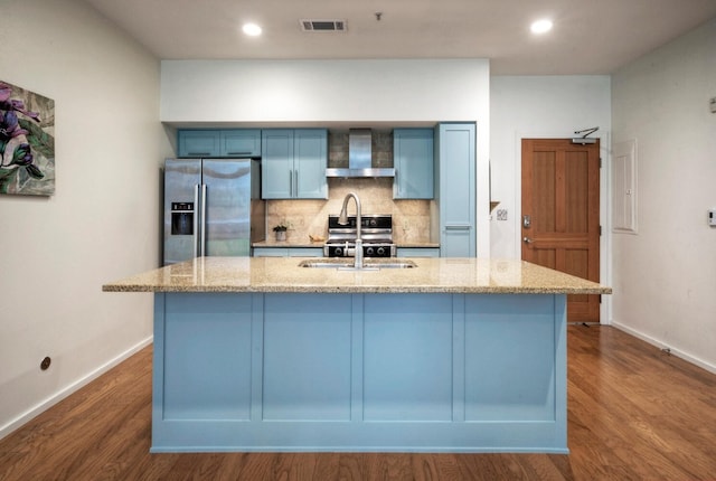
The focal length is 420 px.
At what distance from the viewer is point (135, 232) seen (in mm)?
3627

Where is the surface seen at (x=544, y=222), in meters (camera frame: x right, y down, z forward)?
(2.05, -0.20, 4.60)

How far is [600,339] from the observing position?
13.3ft

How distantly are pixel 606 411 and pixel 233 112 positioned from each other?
3859 millimetres

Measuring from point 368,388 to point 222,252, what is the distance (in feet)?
8.15

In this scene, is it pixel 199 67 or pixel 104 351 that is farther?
pixel 199 67

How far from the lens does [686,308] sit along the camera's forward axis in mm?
3520

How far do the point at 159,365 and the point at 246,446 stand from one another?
578 mm

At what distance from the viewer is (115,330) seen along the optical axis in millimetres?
3346

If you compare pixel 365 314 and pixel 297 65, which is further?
pixel 297 65

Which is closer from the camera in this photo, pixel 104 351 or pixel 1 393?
pixel 1 393

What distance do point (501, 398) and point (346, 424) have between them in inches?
29.9

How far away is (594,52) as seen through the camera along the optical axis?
3906mm

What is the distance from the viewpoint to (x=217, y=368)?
201 cm

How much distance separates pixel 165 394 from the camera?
202cm

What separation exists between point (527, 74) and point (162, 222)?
4.09m

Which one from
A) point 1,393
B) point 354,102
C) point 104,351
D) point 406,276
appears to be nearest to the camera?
point 406,276

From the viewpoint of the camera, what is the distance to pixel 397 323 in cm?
202

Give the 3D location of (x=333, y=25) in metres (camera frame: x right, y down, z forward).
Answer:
(-0.19, -1.72, 3.34)

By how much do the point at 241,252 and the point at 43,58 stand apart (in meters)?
2.09

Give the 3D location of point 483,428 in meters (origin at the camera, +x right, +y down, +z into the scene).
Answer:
(0.61, 0.91, 2.02)

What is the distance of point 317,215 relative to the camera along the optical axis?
15.7 feet

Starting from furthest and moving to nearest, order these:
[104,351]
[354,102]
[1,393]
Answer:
[354,102]
[104,351]
[1,393]
